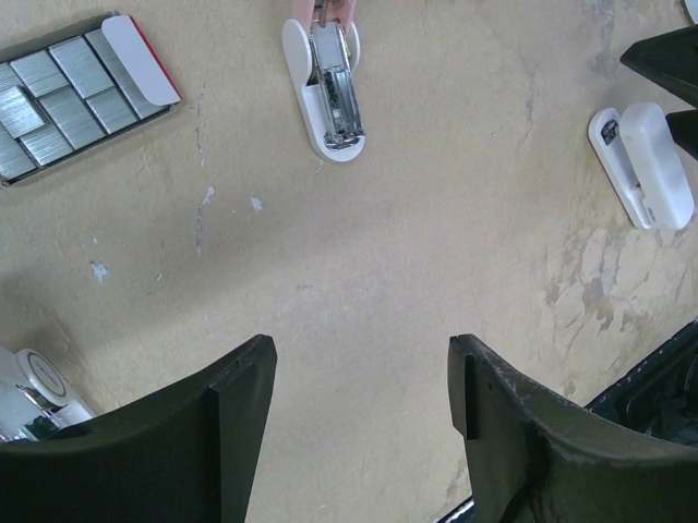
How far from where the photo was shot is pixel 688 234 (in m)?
0.391

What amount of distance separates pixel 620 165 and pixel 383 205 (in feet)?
0.632

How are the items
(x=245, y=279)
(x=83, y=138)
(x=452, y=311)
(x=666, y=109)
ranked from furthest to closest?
(x=666, y=109), (x=452, y=311), (x=245, y=279), (x=83, y=138)

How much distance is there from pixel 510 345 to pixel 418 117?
0.537 feet

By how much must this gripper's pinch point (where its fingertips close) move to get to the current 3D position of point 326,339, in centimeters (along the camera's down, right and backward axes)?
(1.5, -1.7, -10.2)

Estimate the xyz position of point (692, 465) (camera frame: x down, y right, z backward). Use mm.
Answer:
(18, 30, -38)

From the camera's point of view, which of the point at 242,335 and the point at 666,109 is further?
the point at 666,109

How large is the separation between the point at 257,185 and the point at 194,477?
15.8 centimetres

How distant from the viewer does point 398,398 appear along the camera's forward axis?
0.274m

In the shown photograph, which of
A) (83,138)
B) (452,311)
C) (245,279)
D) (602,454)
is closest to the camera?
(602,454)

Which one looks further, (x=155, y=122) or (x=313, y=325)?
(x=313, y=325)

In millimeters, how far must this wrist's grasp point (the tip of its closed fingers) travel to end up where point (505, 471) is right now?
67

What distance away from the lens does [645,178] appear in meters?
0.309

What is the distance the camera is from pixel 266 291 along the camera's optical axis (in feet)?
0.764

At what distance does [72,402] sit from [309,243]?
0.393 feet

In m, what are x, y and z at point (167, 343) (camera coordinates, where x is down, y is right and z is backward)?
(0.037, -0.080, -0.216)

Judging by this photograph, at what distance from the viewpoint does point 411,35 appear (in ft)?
0.823

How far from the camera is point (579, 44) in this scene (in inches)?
12.04

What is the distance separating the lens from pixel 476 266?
11.35 inches

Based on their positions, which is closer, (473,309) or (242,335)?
(242,335)

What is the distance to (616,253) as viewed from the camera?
0.349m

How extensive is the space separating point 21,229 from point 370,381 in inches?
6.91

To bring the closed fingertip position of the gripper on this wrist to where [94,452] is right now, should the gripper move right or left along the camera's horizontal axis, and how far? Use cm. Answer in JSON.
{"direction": "left", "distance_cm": 3.7}

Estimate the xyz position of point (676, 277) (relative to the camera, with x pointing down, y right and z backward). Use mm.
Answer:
(14, 293, -390)

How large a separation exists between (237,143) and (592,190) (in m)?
0.254

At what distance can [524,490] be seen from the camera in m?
0.075

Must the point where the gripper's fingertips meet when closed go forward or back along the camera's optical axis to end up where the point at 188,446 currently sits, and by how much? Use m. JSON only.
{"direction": "back", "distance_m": 0.064}
